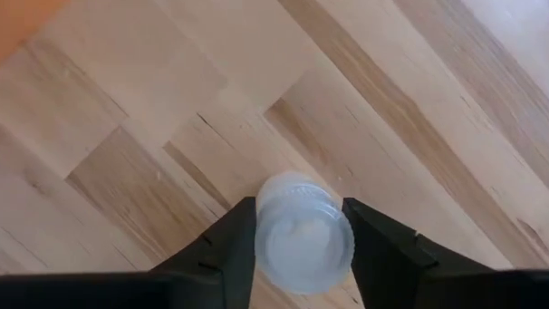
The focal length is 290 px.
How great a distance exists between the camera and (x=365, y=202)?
0.153 metres

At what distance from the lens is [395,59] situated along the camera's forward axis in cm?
14.9

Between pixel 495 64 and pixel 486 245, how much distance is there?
9.7 cm

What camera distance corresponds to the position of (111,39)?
0.138m

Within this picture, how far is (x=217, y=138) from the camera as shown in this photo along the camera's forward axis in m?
0.145

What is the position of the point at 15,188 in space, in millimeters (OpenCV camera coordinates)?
(-123, 16, 138)

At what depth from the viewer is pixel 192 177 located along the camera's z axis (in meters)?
0.145

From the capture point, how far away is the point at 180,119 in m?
0.143

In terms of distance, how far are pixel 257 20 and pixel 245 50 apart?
0.015 m

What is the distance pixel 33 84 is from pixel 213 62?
0.084 meters

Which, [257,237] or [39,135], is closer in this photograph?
[257,237]

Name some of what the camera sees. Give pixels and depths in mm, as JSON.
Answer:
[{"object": "white pill bottle", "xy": [303, 232], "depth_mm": 87}]

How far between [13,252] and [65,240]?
2.5cm

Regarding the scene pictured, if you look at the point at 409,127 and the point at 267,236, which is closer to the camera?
the point at 267,236

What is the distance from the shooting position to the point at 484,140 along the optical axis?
156 millimetres

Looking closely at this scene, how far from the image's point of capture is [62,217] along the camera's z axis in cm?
14.1

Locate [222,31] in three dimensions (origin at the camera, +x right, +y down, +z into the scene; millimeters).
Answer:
(-25, -59, 142)
